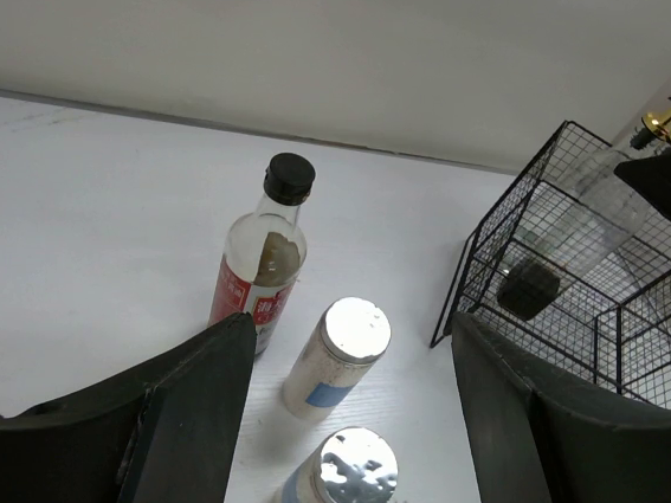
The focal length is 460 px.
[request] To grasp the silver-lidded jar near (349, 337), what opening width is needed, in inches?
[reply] 2.1 in
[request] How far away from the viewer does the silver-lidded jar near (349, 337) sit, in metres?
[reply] 0.364 m
